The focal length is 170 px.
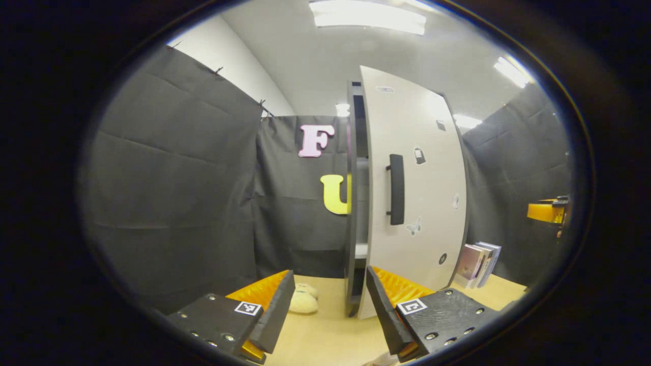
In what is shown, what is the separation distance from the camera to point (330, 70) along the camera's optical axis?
195.4 centimetres

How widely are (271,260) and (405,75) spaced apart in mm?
2894

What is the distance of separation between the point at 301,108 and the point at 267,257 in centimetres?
337.3

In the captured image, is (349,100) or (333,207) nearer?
(349,100)

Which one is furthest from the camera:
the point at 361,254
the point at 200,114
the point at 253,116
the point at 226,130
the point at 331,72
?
the point at 331,72

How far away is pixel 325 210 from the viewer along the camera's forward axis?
117.8 centimetres

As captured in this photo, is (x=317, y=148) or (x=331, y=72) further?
(x=331, y=72)

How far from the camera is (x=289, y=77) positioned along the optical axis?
2.195m

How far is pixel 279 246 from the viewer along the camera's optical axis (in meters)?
1.086

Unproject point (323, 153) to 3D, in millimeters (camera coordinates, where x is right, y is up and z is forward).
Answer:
(-16, 314, 1320)

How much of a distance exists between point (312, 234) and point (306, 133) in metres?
0.961

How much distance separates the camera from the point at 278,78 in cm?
219.6

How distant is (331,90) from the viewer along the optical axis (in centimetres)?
249.2

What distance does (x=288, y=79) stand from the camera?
2.255 m

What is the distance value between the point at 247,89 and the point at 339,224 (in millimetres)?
2177

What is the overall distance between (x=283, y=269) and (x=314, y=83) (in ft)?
10.075

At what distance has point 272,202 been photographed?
45.23 inches

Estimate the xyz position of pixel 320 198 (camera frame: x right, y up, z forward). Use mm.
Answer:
(-33, -95, 1201)

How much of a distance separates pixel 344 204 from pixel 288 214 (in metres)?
0.419

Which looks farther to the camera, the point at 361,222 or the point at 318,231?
the point at 318,231

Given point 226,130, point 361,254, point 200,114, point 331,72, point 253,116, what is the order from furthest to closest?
1. point 331,72
2. point 253,116
3. point 226,130
4. point 200,114
5. point 361,254

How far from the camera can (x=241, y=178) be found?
108.9 centimetres

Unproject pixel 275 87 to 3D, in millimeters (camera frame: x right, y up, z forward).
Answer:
(-897, 2040, 2332)
